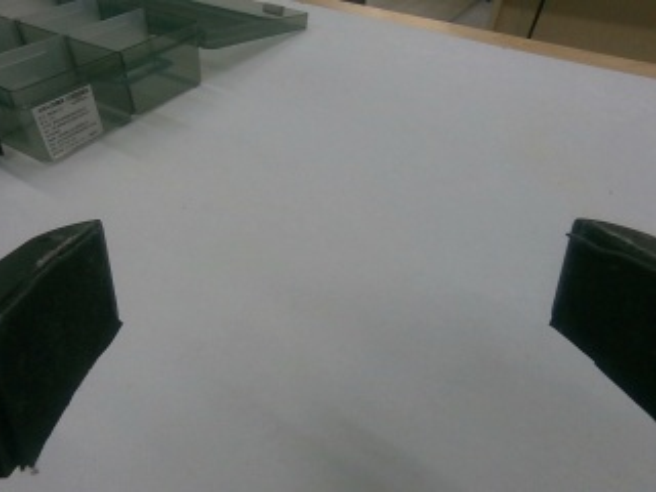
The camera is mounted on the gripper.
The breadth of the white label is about 3cm.
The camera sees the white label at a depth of 23cm.
